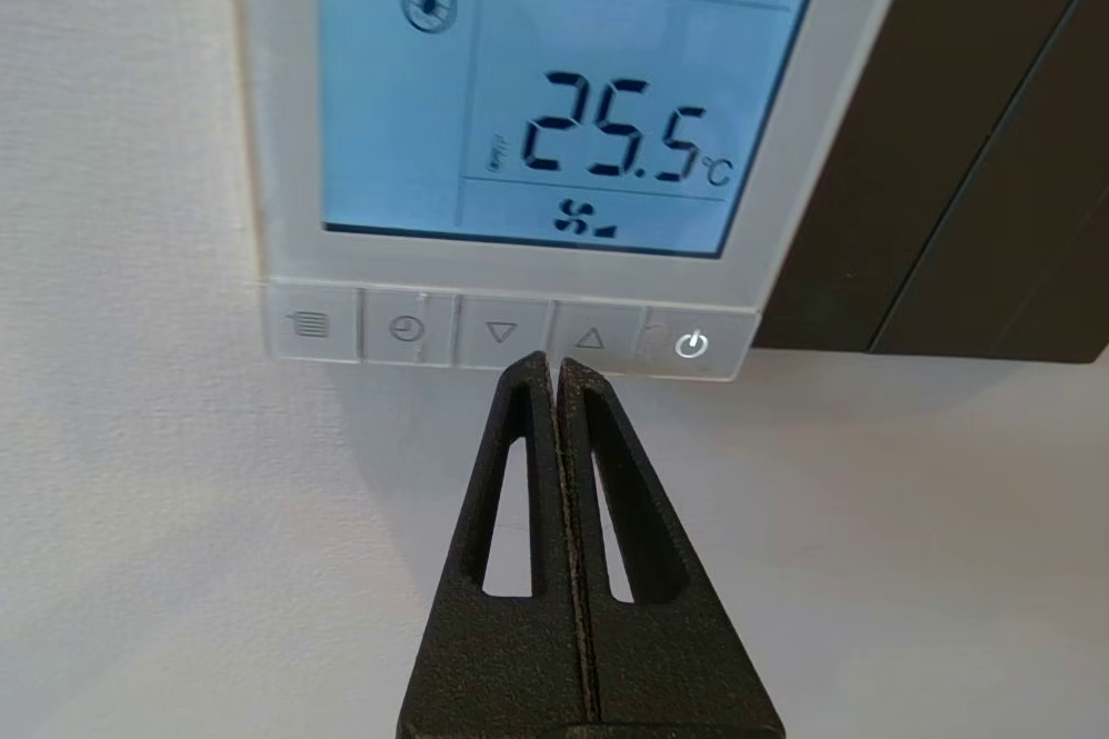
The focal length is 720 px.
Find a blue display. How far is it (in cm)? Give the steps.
Pixel: (545, 117)
Endpoints: (321, 125), (763, 125)
Size in pixels = 763 - 321 = 442 px
Actual size: about 6.3 cm
Distance = focal length * actual size / size in pixels = 720 * 6.3 / 442 = 10.3 cm
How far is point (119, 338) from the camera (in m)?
0.137
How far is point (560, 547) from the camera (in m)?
0.091
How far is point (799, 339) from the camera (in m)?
0.140
